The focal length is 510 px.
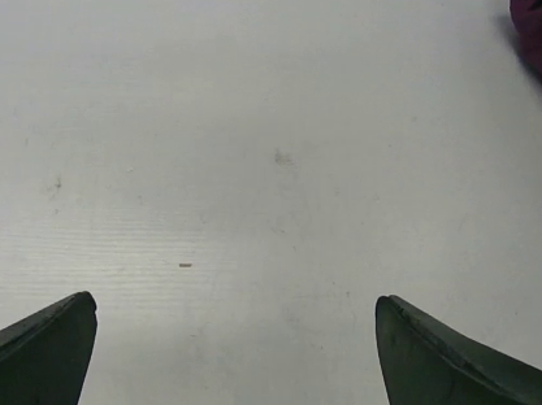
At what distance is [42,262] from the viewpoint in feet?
1.31

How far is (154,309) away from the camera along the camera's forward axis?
41.4cm

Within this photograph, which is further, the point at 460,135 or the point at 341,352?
the point at 460,135

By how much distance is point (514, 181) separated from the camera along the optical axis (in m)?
0.52

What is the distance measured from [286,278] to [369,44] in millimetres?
244

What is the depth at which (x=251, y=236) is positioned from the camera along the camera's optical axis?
0.45 meters

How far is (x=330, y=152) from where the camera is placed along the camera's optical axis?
0.48 m

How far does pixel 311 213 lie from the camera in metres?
0.46

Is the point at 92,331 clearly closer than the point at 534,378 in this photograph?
No

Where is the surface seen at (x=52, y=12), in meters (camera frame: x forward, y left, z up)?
(0.445, 0.188, 0.163)

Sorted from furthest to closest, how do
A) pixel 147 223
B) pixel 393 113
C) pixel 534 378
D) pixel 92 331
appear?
pixel 393 113
pixel 147 223
pixel 92 331
pixel 534 378

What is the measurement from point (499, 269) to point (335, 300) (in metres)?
0.17

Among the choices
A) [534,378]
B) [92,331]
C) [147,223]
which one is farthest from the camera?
[147,223]

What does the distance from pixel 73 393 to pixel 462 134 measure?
47.4 cm

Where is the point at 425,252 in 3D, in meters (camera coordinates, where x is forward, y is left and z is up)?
(0.483, -0.145, -0.048)

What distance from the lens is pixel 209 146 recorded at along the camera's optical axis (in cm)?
45.4

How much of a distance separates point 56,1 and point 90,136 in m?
0.12

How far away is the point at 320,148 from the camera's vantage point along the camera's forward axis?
0.48 meters

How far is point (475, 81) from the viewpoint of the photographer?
0.54 meters

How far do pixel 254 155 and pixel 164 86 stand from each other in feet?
0.32

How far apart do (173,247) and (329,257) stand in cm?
13.9

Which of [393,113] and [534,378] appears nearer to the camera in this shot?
[534,378]

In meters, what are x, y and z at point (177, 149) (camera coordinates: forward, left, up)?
(0.446, 0.081, 0.045)
